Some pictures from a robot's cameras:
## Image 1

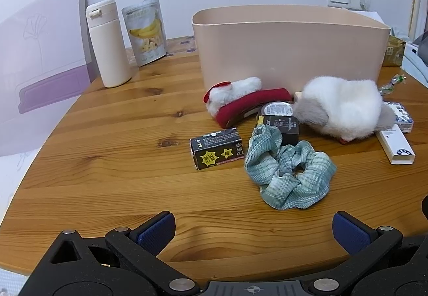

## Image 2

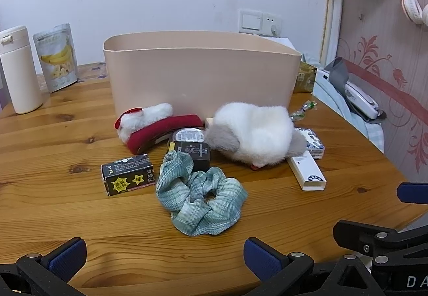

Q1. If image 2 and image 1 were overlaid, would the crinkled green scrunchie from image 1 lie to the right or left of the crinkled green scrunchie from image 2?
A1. right

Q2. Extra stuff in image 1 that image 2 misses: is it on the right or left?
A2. left

